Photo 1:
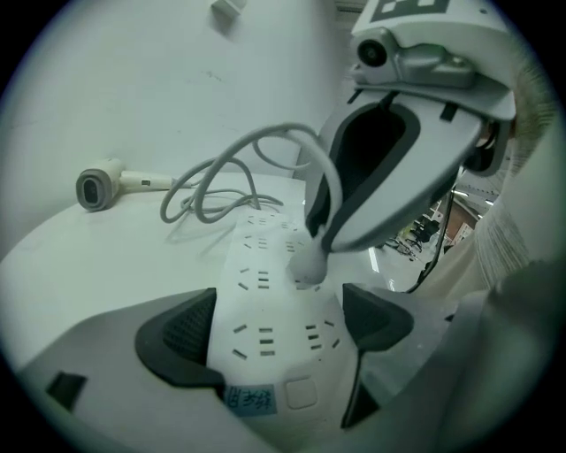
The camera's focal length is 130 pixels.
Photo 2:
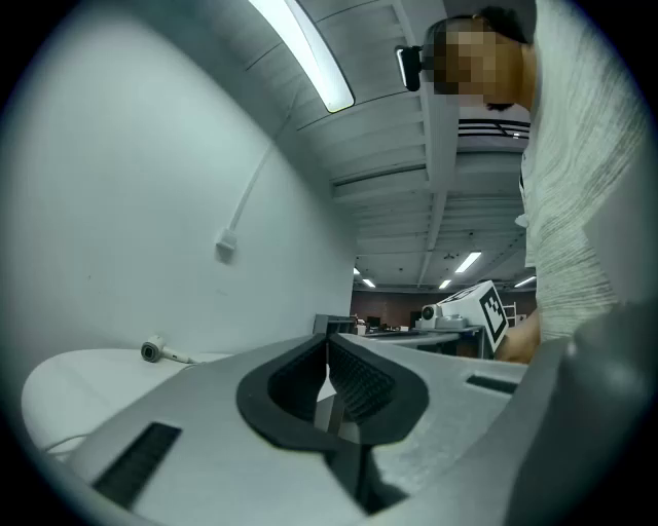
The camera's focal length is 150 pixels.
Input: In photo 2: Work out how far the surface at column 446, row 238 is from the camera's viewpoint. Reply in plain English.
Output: The surface at column 446, row 238 appears at a camera distance of 2.545 m.
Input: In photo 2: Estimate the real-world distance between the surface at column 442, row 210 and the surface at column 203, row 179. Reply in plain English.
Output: Between the surface at column 442, row 210 and the surface at column 203, row 179, the distance is 2.318 m.
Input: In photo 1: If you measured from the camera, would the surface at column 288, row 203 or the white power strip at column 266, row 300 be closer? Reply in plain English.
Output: From the camera's viewpoint, the closer of the surface at column 288, row 203 and the white power strip at column 266, row 300 is the white power strip at column 266, row 300.
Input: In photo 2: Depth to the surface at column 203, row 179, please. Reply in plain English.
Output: The surface at column 203, row 179 appears at a camera distance of 0.565 m.
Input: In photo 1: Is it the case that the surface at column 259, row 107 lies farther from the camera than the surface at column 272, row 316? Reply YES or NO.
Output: YES
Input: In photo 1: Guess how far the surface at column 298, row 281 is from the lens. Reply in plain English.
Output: The estimated depth of the surface at column 298, row 281 from the camera is 0.103 m.
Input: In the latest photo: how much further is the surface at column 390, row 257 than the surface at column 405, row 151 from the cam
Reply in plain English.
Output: The camera's distance to the surface at column 390, row 257 is greater than its distance to the surface at column 405, row 151 by 2.392 m.
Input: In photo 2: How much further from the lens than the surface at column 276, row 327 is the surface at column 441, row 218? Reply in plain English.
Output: The surface at column 441, row 218 is more remote from the camera than the surface at column 276, row 327 by 0.803 m.
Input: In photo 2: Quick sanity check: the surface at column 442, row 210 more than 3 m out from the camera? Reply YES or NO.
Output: NO
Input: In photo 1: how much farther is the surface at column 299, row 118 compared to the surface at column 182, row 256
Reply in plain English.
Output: The depth gap between the surface at column 182, row 256 and the farther surface at column 299, row 118 is 0.650 m.
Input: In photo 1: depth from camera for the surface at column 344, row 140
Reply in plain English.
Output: The camera is separated from the surface at column 344, row 140 by 0.068 m.
